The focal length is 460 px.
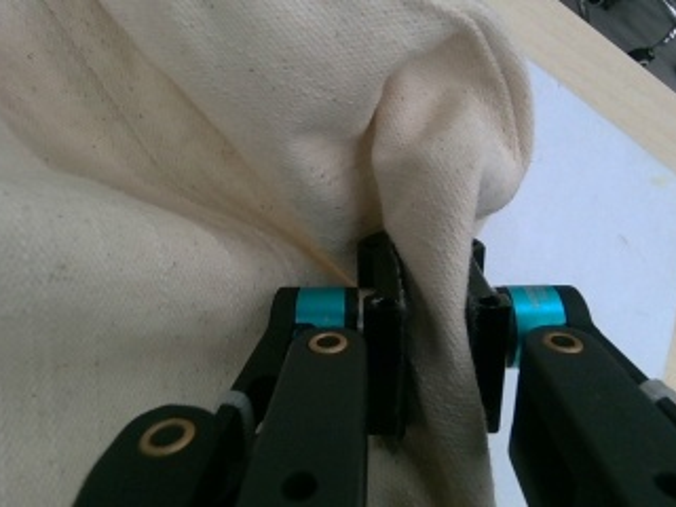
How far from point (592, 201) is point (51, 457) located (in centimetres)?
19.5

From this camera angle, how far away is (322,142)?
0.10 meters

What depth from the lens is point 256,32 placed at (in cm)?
9.1

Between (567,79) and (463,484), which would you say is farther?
(567,79)

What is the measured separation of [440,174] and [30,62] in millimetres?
124

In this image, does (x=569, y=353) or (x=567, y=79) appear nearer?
(x=569, y=353)

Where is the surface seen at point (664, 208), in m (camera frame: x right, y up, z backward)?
(0.142, 0.020, -0.189)

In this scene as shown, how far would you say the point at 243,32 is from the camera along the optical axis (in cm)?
9.2

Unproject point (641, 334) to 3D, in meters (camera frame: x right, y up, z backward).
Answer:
(0.115, -0.031, -0.165)

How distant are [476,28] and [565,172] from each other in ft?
0.34

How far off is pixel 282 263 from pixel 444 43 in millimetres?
67

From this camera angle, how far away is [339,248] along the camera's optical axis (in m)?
0.12

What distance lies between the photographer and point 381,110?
0.342 ft

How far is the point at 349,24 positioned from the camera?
0.09 metres

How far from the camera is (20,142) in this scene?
0.439 feet

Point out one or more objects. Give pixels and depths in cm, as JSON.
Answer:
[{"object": "bag", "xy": [429, 191], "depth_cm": 9.0}]

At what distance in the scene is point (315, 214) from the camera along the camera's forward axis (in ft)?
0.37

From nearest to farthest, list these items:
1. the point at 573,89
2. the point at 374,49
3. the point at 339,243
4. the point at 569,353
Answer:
the point at 569,353 → the point at 374,49 → the point at 339,243 → the point at 573,89
